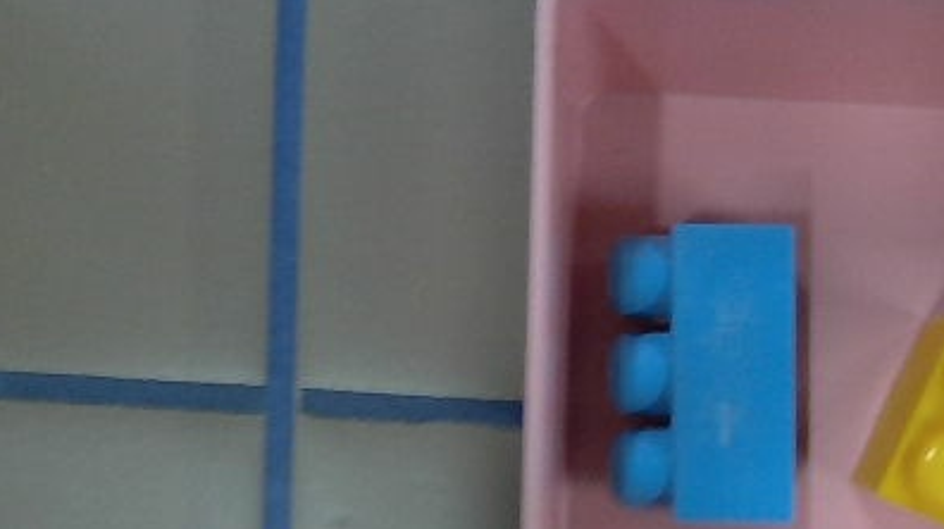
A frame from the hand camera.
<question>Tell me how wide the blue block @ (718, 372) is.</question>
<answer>5.8cm.</answer>
